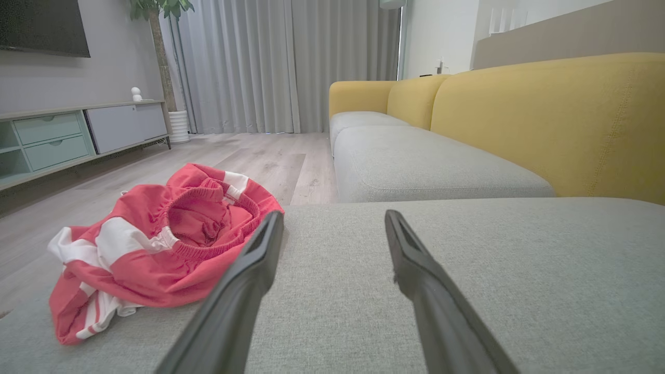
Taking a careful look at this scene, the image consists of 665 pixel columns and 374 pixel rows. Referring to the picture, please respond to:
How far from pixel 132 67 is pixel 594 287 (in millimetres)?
3557

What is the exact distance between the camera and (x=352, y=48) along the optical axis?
3336 mm

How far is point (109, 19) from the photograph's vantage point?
7.230 feet

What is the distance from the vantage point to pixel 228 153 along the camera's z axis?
2468mm

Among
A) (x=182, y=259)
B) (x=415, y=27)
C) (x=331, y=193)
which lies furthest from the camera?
(x=415, y=27)

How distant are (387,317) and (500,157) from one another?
0.987m

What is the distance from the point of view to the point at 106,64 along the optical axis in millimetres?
2196

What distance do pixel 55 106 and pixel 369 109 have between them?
267.4 centimetres

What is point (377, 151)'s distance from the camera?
91.9 cm

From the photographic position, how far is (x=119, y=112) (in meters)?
1.961

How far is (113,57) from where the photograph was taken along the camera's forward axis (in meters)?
2.270

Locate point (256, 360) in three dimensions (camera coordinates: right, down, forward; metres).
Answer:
(-0.058, 0.124, 0.191)

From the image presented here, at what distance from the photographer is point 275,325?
21.9 cm

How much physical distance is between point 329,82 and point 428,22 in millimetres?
1468

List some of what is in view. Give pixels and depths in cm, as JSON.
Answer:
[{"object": "garment", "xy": [156, 244], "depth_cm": 24.5}, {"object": "low cabinet", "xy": [68, 135], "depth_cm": 155.8}]

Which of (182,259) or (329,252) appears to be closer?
(182,259)

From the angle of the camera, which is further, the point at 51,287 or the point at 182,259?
the point at 51,287

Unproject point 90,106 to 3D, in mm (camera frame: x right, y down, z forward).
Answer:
(-1687, -642, 1687)
